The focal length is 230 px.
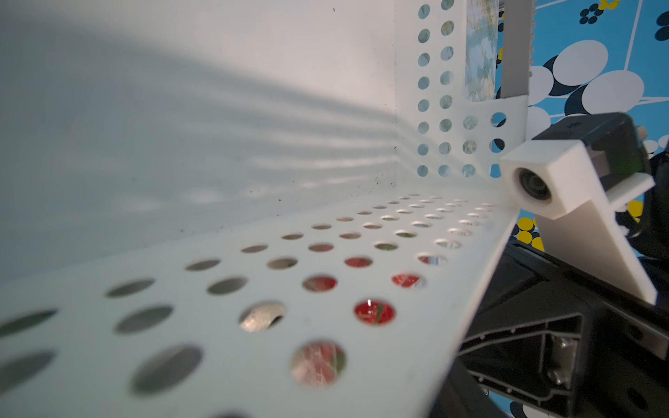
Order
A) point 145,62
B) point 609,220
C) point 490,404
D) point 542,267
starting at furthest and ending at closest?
1. point 542,267
2. point 609,220
3. point 145,62
4. point 490,404

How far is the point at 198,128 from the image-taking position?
0.095 m

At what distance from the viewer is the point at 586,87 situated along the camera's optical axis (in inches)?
18.66

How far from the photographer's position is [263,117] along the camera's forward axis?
11.7 centimetres

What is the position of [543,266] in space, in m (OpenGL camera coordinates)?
(0.121, -0.040, -0.142)

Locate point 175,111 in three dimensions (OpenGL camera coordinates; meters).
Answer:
(-0.064, 0.031, -0.088)

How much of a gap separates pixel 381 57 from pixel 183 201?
17.1cm

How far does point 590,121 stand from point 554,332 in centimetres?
9.8

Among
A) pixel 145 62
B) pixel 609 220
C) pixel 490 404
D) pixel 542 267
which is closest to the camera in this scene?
pixel 490 404

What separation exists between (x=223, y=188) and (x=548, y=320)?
0.168 meters

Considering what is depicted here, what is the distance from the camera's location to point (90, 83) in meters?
0.071

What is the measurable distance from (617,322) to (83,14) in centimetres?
24.1

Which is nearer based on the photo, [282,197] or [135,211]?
[135,211]

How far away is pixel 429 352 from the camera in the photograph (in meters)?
0.059

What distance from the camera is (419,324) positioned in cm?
6.7

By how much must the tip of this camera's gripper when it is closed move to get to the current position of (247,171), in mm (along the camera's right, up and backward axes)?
(-47, 62, -19)

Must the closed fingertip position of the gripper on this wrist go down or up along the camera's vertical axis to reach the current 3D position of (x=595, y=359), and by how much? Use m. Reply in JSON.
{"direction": "down", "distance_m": 0.025}

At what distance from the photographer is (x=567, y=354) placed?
4.57 inches

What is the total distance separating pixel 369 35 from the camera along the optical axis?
0.176 meters

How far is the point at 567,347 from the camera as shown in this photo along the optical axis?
116 mm

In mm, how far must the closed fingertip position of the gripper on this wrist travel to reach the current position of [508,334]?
91

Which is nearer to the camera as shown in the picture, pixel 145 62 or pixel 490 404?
pixel 490 404

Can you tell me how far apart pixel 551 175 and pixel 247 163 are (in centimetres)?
14.0

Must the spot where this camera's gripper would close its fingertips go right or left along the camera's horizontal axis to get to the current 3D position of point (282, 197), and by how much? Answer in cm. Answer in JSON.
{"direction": "left", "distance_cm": 3.5}

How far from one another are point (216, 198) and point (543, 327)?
16.8 cm

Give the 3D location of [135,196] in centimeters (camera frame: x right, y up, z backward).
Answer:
(-7.4, 0.0, -8.3)

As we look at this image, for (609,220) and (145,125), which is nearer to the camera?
(145,125)
